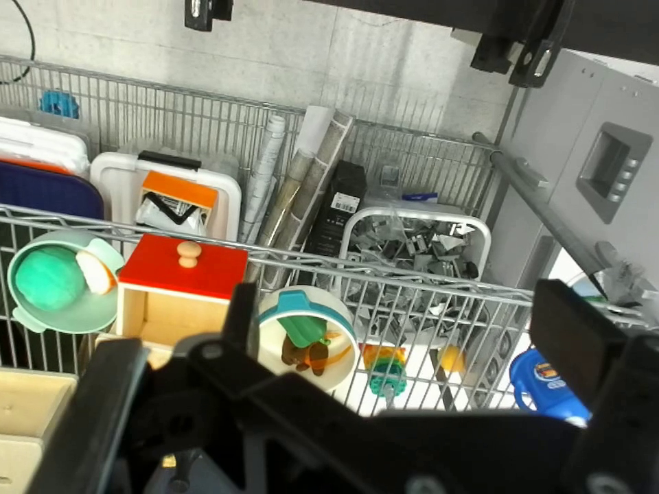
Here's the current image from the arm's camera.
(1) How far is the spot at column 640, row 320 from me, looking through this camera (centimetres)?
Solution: That's 63.1 centimetres.
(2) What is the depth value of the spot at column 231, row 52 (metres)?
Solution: 1.112 metres.
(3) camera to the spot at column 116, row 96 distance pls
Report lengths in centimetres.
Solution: It's 110.6 centimetres away.
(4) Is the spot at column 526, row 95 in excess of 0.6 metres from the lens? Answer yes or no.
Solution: yes
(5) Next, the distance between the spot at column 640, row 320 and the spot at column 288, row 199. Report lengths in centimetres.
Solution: My estimate is 69.3 centimetres.
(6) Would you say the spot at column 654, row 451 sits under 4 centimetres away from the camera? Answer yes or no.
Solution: no
